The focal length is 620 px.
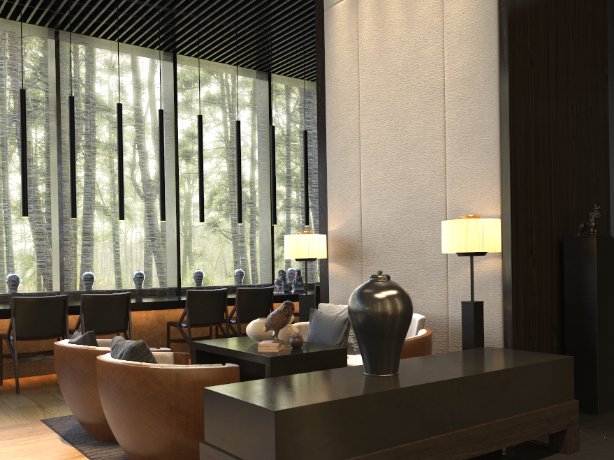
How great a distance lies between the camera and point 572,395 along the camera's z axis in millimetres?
3290

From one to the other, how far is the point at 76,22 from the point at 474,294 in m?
5.87

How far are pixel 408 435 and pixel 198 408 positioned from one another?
1.00 m

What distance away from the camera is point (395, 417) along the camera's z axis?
2.53m

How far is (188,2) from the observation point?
22.9 feet

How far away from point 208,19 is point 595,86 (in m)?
4.57

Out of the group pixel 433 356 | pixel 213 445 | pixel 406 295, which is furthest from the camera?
pixel 433 356

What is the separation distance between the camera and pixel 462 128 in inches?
174

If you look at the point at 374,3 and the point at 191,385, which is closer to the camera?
the point at 191,385

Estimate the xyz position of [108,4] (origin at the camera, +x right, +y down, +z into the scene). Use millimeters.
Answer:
(-2154, -2444, 6959)

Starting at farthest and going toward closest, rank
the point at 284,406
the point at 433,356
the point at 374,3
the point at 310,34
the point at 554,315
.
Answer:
1. the point at 310,34
2. the point at 374,3
3. the point at 554,315
4. the point at 433,356
5. the point at 284,406

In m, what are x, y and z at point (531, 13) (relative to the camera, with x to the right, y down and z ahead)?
(1.54, -1.47, 4.29)

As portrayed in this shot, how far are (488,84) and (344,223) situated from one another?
5.87 ft

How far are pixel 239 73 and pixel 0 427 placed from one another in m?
6.50

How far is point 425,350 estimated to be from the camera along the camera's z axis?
13.1 ft

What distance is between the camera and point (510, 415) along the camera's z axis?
2.97 metres

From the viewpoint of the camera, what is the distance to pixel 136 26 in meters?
7.69

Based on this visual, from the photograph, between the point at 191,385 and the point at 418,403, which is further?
the point at 191,385

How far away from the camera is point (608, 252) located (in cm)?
419

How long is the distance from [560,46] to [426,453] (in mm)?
3222

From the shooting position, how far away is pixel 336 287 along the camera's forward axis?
18.3 feet

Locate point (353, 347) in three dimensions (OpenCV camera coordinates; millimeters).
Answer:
(357, 909, 4732)

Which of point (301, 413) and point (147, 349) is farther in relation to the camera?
point (147, 349)
